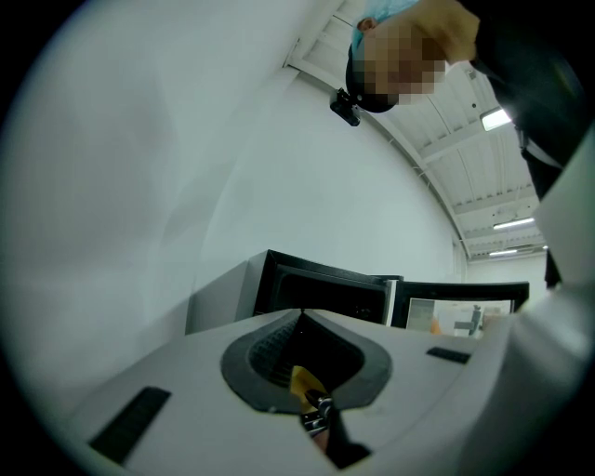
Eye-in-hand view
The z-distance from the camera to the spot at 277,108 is 71 centimeters.
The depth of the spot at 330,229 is 73 centimeters.
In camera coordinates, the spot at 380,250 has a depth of 91 centimeters.
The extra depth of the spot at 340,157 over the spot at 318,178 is 12 centimeters.
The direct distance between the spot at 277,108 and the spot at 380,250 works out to 118 centimeters.
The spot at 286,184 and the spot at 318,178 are 21 centimeters apart.
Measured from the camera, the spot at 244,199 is 55 centimeters away.
